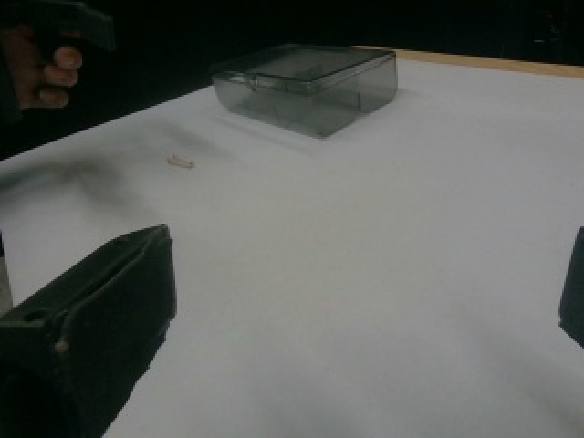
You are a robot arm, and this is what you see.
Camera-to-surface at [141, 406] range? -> 7.2 inches.
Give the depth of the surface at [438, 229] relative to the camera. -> 9.3 inches.
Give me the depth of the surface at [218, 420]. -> 6.6 inches.
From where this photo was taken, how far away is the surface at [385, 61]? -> 15.5 inches.
